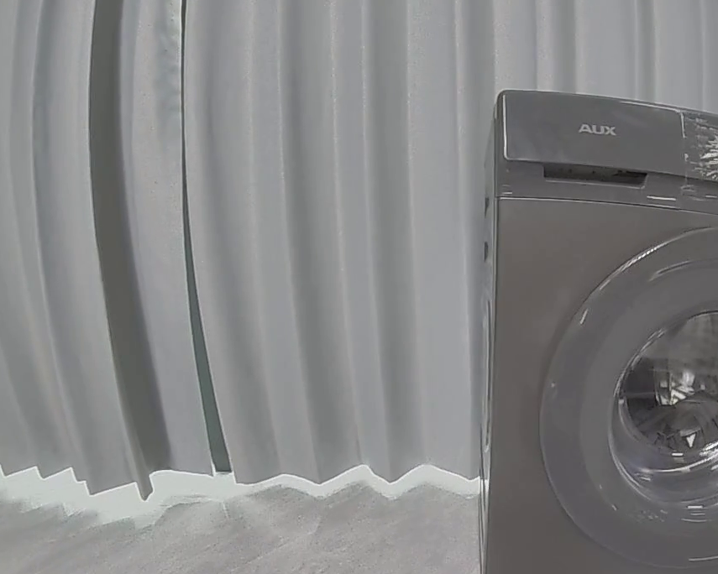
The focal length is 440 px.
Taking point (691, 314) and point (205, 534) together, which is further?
point (205, 534)

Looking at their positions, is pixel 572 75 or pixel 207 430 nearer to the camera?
pixel 572 75

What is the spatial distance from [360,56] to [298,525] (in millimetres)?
1134

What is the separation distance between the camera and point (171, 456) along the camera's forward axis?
122.5 cm

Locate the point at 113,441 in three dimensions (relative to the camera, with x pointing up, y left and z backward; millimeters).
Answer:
(-377, 687, -1093)

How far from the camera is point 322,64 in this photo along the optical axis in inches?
41.90

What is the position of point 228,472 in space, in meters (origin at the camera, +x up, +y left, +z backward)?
(-0.533, 0.412, -1.234)

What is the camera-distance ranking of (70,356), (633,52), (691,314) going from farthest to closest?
(70,356), (633,52), (691,314)

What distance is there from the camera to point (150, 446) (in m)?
1.170

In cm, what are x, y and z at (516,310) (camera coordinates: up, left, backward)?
(-2.2, -18.3, -49.7)

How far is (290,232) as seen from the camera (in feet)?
3.589

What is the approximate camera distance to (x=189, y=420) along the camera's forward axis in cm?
119.5

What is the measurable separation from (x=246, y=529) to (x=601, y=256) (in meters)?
1.014

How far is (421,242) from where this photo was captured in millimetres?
1053

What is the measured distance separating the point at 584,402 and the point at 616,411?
0.109m

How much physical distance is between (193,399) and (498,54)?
115.2cm

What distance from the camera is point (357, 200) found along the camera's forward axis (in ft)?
3.508

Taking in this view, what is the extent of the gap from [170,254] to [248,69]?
0.491m

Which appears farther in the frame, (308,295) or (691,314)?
(308,295)

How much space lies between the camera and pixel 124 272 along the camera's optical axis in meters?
1.131

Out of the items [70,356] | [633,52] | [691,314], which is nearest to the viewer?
[691,314]

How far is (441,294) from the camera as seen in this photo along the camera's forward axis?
3.447 ft

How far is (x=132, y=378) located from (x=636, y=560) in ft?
4.038
